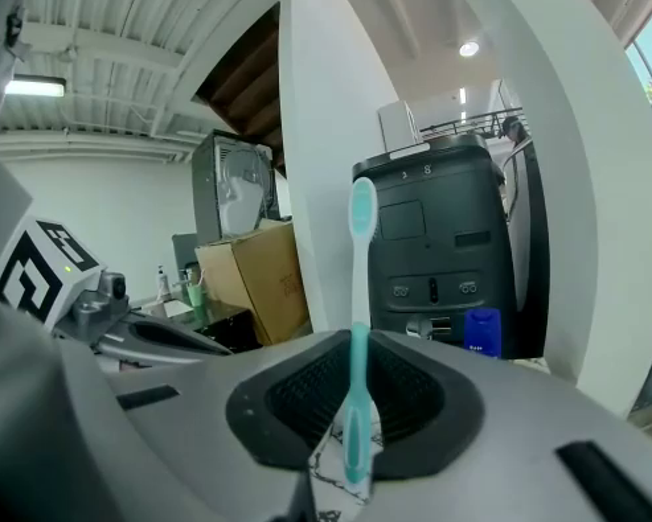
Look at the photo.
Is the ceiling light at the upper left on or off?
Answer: On
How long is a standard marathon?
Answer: A standard marathon is about 42.2 kilometres long.
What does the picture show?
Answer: A gripper camera's view of a teal and white toothbrush held upright in front of a black appliance, with a cardboard box and other items in a white-walled room.
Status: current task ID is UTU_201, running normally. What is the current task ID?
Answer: UTU_201
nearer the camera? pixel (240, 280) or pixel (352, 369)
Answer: Pixel (352, 369)
